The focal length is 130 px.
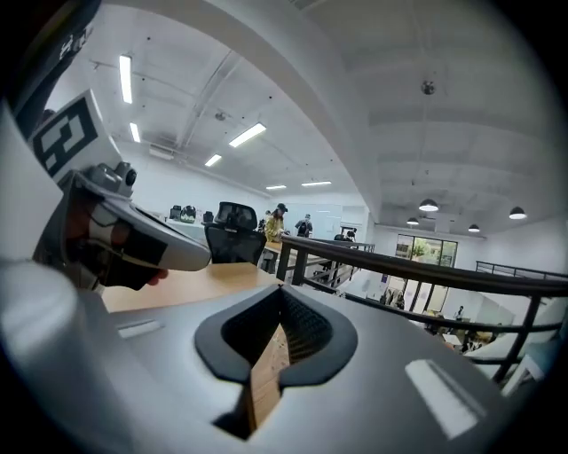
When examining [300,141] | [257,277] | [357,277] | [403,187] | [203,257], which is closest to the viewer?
[203,257]

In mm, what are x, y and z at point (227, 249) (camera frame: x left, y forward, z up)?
(458, 1041, -219)

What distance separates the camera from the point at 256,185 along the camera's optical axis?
6.501 metres

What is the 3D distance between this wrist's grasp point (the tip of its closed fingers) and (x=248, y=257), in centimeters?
102.0

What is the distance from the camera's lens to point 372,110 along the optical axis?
6.557 feet

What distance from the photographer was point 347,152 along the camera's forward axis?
160.2cm

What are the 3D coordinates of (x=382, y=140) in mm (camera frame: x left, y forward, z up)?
(-2605, 2707, 2165)

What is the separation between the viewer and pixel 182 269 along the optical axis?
0.092 meters

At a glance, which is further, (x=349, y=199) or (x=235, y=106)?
(x=349, y=199)

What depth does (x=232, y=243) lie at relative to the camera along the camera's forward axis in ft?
3.335

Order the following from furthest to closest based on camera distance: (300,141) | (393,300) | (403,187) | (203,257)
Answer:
(393,300), (403,187), (300,141), (203,257)

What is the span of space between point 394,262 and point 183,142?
6180 millimetres

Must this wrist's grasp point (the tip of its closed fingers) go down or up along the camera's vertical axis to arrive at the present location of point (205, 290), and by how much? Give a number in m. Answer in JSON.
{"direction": "down", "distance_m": 0.229}

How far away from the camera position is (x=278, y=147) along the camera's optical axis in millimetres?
4289

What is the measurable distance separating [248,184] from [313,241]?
640.3cm

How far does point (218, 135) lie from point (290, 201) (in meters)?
4.014

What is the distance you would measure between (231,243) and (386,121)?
3815mm

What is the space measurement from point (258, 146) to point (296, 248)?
4.612m

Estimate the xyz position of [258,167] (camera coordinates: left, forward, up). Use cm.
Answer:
(117.8, 602.3, 264.6)

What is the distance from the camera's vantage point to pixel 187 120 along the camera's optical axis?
8.907 ft

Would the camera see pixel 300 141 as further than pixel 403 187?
No

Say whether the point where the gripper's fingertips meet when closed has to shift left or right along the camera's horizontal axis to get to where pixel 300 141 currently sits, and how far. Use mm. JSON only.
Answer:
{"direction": "right", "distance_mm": 530}

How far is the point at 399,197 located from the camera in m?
4.731

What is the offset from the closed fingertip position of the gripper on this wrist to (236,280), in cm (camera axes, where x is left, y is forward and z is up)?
(23.9, 54.2, -25.0)

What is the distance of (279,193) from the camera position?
6.375 m

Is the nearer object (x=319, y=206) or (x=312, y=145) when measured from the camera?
(x=312, y=145)

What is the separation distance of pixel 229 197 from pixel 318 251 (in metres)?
6.403
